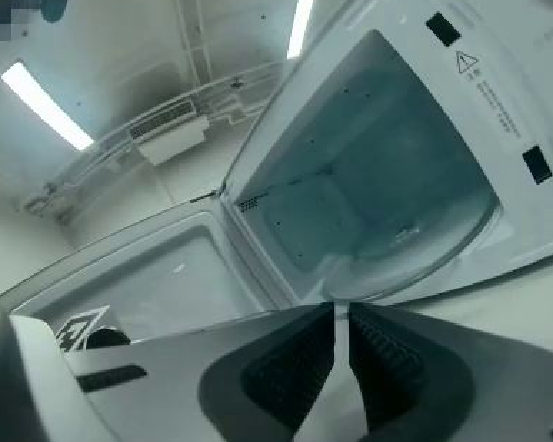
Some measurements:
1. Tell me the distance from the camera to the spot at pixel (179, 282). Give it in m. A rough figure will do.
Approx. 0.28 meters.
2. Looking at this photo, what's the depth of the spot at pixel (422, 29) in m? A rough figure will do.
Approx. 0.08 meters.
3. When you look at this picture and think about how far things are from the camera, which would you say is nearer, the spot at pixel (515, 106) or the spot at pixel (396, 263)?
The spot at pixel (515, 106).
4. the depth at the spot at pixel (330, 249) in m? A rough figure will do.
Approx. 0.39 meters.
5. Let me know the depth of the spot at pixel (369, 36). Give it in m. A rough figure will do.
Approx. 0.11 meters.
